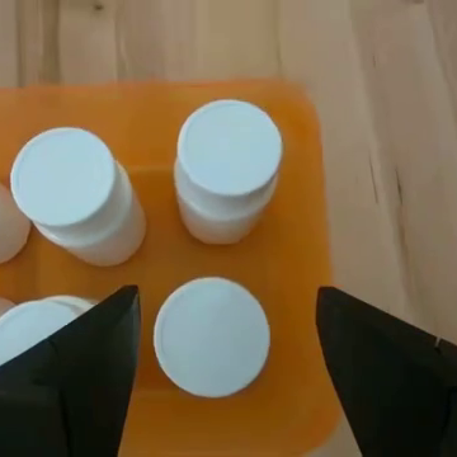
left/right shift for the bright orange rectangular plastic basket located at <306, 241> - 47 mm right
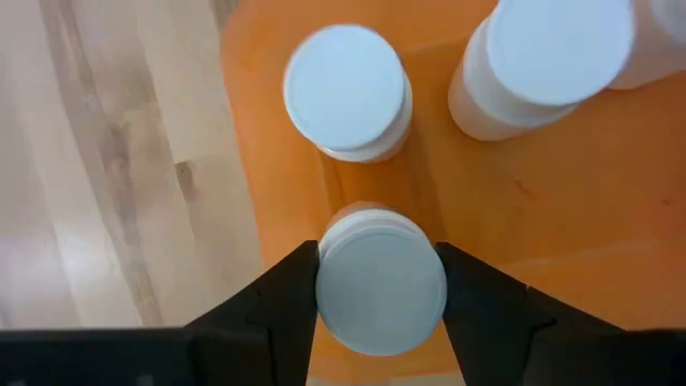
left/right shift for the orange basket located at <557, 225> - 92 mm right
